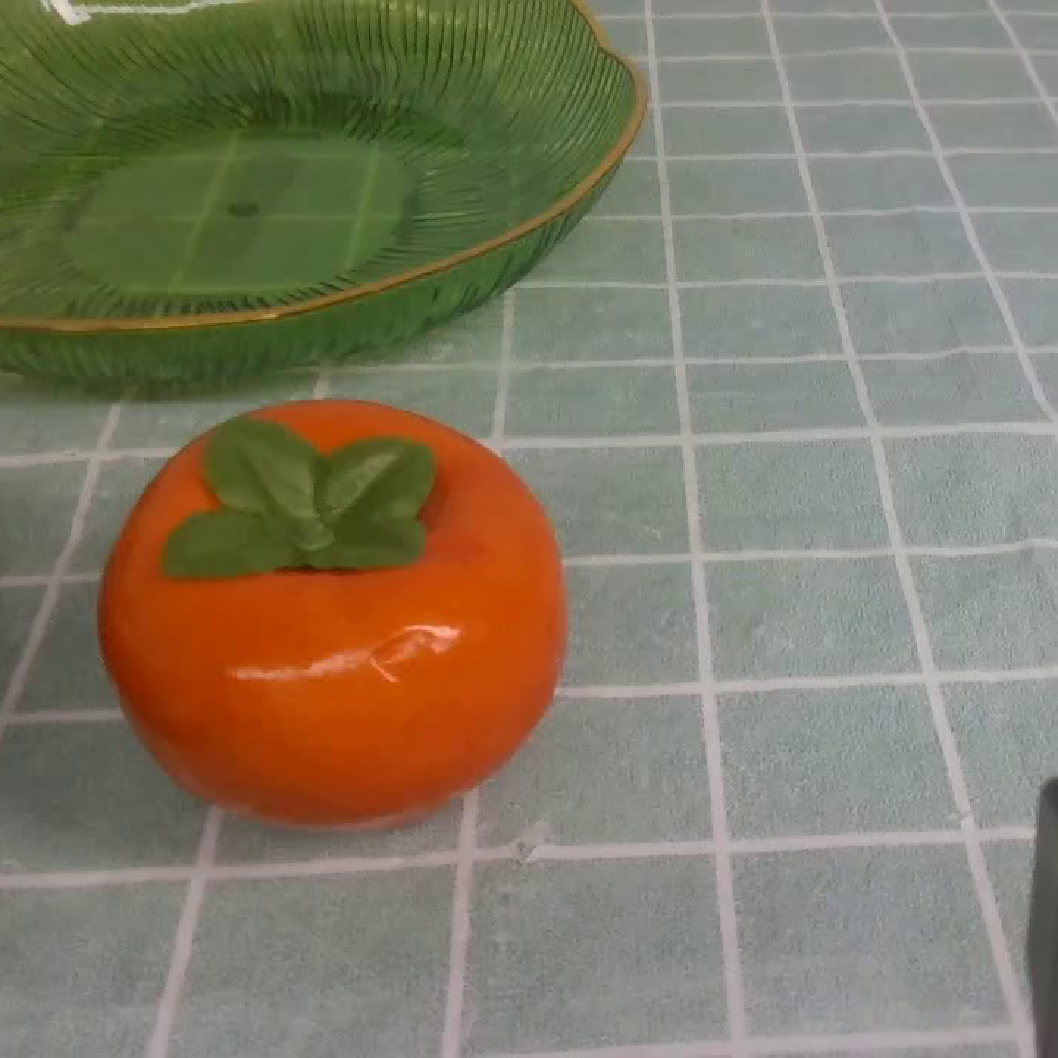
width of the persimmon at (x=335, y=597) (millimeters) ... 79
